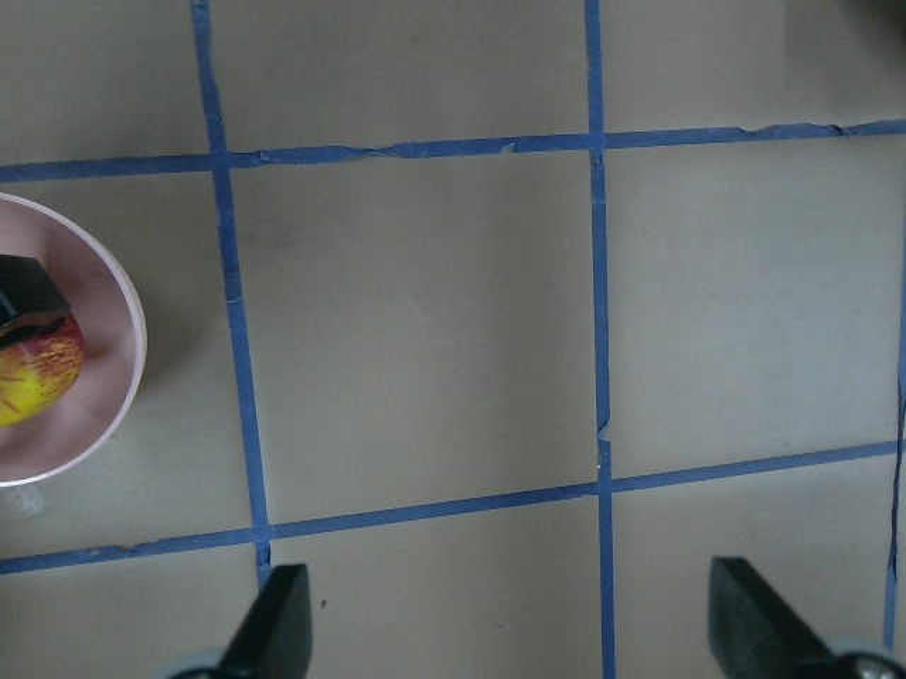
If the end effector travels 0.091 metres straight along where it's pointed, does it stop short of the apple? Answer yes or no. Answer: Yes
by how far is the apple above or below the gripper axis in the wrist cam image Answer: 0.029 metres up
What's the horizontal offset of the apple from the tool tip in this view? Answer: 0.222 metres left
